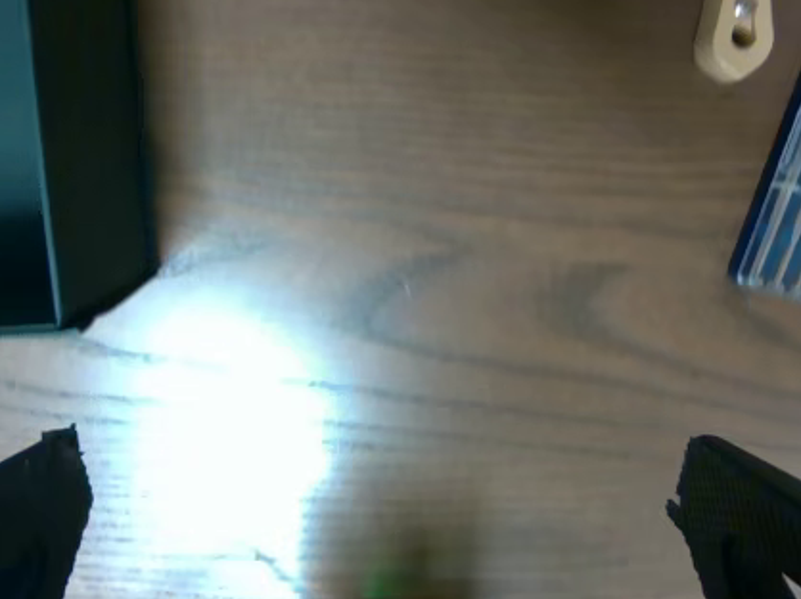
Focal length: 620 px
Query: How far am I from the beige tool handle @ (734, 41), measured at the fingertips, in cm?
Result: Close to 25.0 cm.
